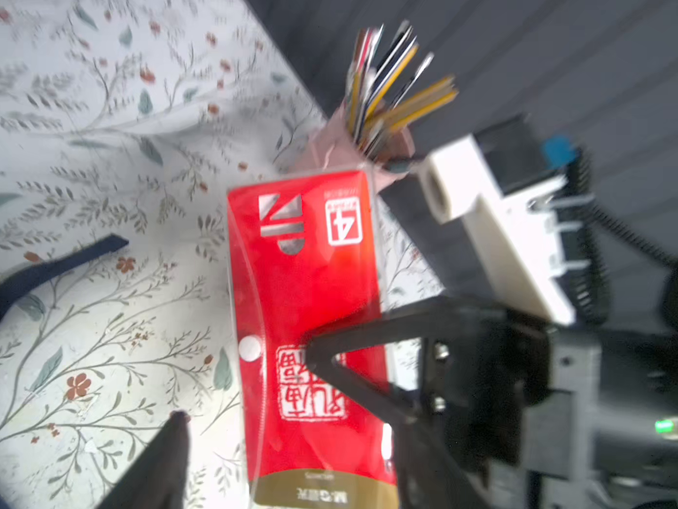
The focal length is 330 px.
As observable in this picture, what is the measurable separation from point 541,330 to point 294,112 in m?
0.40

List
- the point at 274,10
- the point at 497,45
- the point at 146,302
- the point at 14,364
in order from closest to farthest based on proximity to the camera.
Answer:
the point at 14,364 → the point at 146,302 → the point at 497,45 → the point at 274,10

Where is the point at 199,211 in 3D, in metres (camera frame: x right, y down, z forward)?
(-0.141, -0.041, 0.310)

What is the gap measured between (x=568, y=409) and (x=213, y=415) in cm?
23.6

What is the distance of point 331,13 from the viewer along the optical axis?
469 millimetres

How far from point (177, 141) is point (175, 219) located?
85mm

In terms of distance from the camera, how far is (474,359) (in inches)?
5.88

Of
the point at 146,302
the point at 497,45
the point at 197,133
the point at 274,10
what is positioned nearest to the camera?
the point at 146,302

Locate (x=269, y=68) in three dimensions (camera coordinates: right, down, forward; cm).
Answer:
(-10.0, -24.6, 44.4)

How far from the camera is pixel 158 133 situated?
0.31m

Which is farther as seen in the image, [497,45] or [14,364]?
[497,45]

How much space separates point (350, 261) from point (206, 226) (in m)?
0.19

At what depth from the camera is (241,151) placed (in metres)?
0.37

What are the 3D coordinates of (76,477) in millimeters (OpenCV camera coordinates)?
(-172, 137, 196)

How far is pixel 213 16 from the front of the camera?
410mm

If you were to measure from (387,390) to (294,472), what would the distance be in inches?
2.52

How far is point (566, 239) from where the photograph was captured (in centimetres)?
16.3

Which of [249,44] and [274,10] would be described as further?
[274,10]

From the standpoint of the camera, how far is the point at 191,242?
0.29m

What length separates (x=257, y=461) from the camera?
17.6cm

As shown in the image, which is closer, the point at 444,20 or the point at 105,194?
the point at 105,194

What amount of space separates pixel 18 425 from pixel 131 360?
0.238ft

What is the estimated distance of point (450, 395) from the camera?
15.4cm
